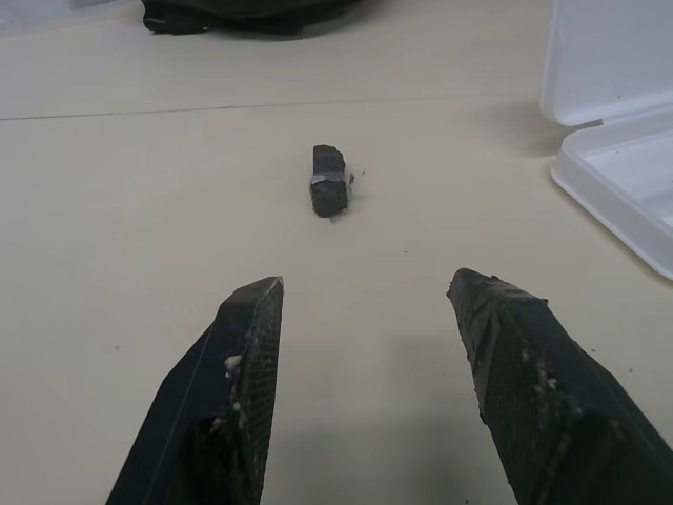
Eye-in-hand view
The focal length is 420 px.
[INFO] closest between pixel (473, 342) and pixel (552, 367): pixel (552, 367)
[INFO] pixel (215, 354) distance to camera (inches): 3
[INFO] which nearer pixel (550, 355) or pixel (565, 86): pixel (550, 355)
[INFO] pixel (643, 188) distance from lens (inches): 7
